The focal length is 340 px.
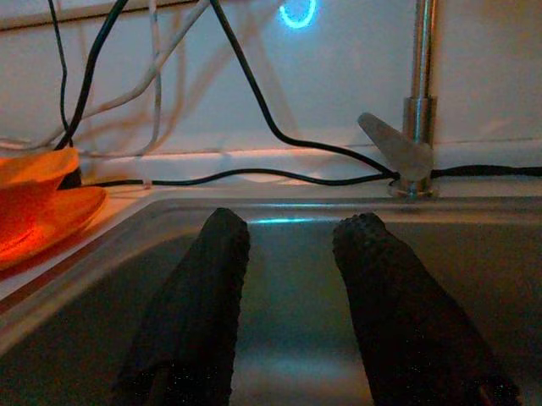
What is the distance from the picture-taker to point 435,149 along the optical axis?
0.35 m

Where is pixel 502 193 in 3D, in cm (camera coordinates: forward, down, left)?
(30.7, -0.6, -20.9)

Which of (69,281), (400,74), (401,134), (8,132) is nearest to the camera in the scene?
(69,281)

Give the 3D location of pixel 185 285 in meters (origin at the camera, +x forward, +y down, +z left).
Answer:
(0.069, 0.017, 0.018)

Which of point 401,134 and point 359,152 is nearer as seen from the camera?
point 401,134

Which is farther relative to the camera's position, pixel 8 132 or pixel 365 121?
pixel 8 132

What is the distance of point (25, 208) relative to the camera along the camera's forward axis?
249mm

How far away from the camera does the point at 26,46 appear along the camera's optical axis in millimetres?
391

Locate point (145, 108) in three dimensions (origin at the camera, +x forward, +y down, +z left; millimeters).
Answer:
(398, -107, 148)

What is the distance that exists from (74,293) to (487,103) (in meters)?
0.38

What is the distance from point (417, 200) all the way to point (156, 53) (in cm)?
30.3

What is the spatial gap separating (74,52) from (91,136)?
9.9 cm

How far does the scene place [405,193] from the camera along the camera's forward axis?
0.31m

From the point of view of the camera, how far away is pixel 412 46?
312 mm

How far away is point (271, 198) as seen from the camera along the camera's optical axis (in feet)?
1.12

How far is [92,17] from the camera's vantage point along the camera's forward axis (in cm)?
36.4

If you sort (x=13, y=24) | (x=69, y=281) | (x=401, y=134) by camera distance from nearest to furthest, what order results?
(x=69, y=281) → (x=401, y=134) → (x=13, y=24)

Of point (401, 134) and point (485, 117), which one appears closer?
point (401, 134)

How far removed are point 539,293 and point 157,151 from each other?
0.41m

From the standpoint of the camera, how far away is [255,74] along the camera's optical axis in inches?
14.07

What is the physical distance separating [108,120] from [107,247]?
205 millimetres

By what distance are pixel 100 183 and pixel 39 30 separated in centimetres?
18.2

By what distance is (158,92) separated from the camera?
0.39 metres
